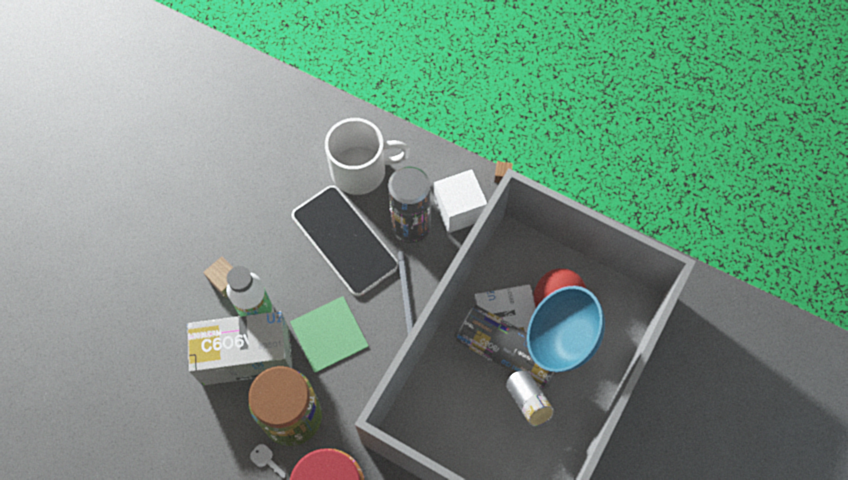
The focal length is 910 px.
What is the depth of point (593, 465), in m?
1.022
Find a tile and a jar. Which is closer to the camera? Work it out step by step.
Tile: at (329, 334), depth ≈ 120.5 cm
Jar: at (285, 406), depth ≈ 105.2 cm
Compare the depths: 105.2 < 120.5
Closer to the camera: jar
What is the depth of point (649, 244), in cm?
112.7
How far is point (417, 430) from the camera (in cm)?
115.5
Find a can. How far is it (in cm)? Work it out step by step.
Location: (500, 343)
Opposite edges: (499, 364), (519, 328)
Span in the image = √((519 - 499)² + (364 - 328)²) = 41 px
Physical span ≈ 5.1 cm
Distance from the camera = focal length × physical span / span in the image = 910 × 5.1 / 41 = 113.2 cm
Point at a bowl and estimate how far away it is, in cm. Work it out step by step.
Location: (566, 329)
Opposite edges: (566, 287), (566, 370)
Span in the image = 370 - 287 = 83 px
Physical span ≈ 10.2 cm
Distance from the camera = focal length × physical span / span in the image = 910 × 10.2 / 83 = 111.8 cm
